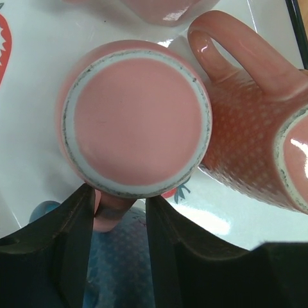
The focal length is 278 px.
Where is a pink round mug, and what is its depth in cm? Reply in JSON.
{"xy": [138, 122], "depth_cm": 10.3}
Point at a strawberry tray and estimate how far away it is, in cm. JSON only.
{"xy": [15, 134], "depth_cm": 20.7}
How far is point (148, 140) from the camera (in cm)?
10.4
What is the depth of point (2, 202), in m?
0.216
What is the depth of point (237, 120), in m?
0.132
